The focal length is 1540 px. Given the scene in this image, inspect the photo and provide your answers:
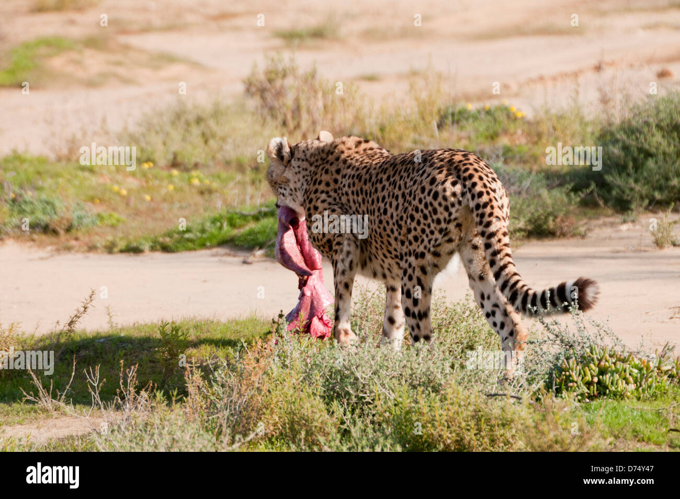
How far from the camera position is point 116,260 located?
20187 mm

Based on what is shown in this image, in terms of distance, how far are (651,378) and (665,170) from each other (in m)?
10.8

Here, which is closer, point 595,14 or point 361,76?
point 361,76

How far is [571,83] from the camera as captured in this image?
38.5 meters

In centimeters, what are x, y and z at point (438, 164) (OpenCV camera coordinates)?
(62, -54, 973)

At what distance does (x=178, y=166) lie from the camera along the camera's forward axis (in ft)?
91.8

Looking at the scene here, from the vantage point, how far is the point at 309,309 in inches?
477

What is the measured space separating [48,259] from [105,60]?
34848 mm

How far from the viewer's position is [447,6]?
2936 inches

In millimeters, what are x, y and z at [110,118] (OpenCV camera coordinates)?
(-5833, -3325, 39125)

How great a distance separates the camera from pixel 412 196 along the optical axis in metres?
9.70

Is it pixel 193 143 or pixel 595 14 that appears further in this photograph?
pixel 595 14

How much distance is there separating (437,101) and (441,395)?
1857cm

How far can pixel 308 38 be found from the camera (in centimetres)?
6719

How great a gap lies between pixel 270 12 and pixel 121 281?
192 feet

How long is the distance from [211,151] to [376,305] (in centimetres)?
1628

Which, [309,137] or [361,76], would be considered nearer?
[309,137]

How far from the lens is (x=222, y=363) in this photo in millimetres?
10055

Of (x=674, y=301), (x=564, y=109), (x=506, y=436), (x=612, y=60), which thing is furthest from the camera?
(x=612, y=60)

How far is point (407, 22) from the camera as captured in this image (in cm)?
7256

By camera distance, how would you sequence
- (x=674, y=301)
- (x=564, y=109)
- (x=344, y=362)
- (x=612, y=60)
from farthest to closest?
(x=612, y=60), (x=564, y=109), (x=674, y=301), (x=344, y=362)

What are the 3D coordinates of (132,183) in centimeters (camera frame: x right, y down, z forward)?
(-347, -111, 2570)
